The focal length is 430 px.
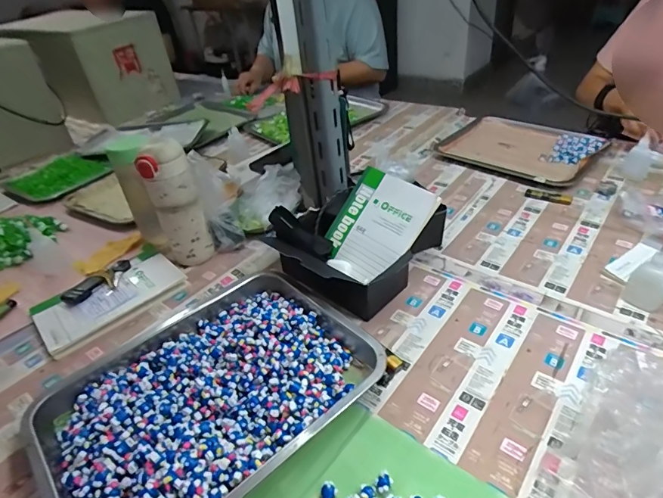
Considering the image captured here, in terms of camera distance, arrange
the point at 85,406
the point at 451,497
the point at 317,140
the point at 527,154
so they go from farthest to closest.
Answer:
the point at 527,154 → the point at 317,140 → the point at 85,406 → the point at 451,497

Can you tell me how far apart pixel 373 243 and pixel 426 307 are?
4.79 inches

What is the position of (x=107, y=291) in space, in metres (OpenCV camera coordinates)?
(-0.353, 0.067, 0.675)

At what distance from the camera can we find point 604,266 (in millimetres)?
640

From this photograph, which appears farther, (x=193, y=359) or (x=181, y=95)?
(x=181, y=95)

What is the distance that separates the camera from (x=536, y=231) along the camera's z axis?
2.398 feet

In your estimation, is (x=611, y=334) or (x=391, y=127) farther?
(x=391, y=127)

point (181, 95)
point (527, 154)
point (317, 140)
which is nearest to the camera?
point (317, 140)

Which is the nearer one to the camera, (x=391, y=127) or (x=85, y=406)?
(x=85, y=406)

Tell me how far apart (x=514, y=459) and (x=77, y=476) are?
0.433 meters

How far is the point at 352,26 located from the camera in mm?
1417

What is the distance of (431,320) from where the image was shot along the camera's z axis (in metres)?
0.591

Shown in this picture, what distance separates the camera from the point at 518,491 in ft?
1.318

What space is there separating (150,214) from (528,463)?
28.92 inches

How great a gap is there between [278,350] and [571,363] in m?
0.351

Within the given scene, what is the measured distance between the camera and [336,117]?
2.233 ft

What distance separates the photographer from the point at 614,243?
686mm

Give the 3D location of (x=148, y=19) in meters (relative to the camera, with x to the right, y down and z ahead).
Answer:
(-0.578, -0.725, 1.352)

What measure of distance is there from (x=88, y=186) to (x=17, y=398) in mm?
734

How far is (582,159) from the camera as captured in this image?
90.3cm

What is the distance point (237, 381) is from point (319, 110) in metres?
0.419

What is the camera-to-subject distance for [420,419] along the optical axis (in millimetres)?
471

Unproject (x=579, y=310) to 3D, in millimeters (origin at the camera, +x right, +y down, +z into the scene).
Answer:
(333, 83, 575)
